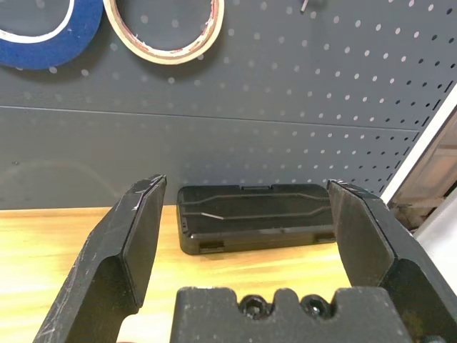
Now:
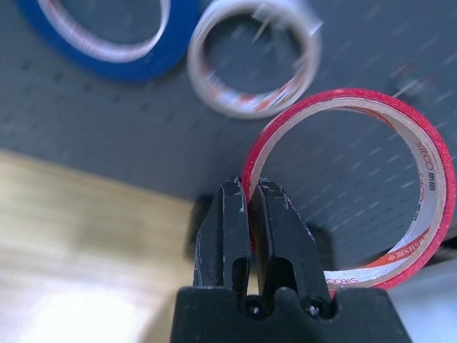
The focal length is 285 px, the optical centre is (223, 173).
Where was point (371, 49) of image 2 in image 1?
out of view
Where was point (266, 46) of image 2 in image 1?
out of view
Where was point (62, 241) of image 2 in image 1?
[40, 279]
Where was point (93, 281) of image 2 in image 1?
hidden
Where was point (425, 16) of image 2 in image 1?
out of view
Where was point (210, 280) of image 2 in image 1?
on the gripper
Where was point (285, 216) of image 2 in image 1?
on the gripper
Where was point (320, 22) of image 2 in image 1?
out of view
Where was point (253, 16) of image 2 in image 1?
out of view
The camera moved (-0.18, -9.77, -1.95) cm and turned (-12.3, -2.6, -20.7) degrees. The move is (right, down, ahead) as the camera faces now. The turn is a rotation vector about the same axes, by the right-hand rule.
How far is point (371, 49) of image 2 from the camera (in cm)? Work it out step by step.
In image 1: out of view, so can't triangulate
Depth ~ 20.9 cm
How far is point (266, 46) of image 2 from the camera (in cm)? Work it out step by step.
In image 1: out of view, so can't triangulate
Depth ~ 20.5 cm
